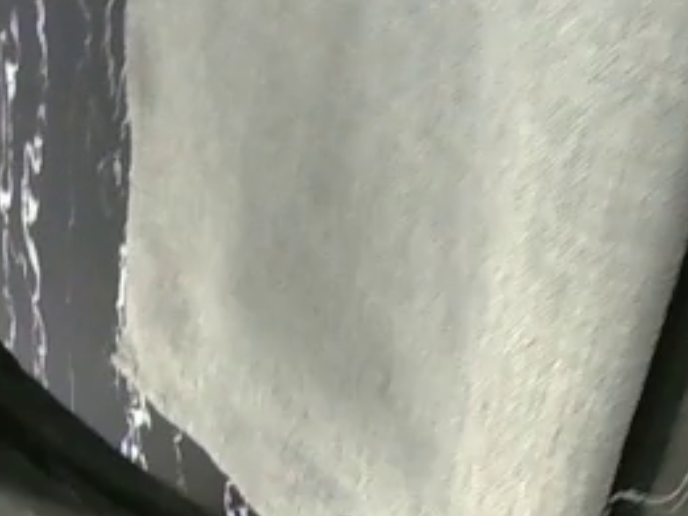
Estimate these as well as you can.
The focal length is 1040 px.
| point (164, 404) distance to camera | 0.400 m |
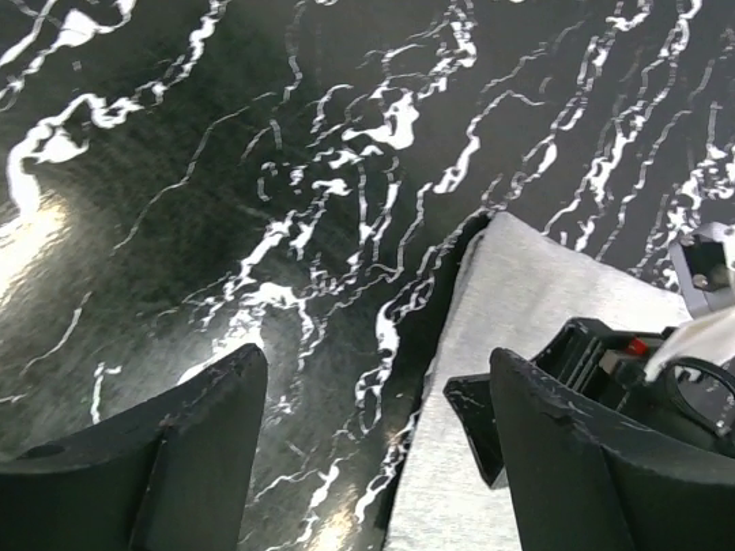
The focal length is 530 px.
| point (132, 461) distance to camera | 0.072 m |
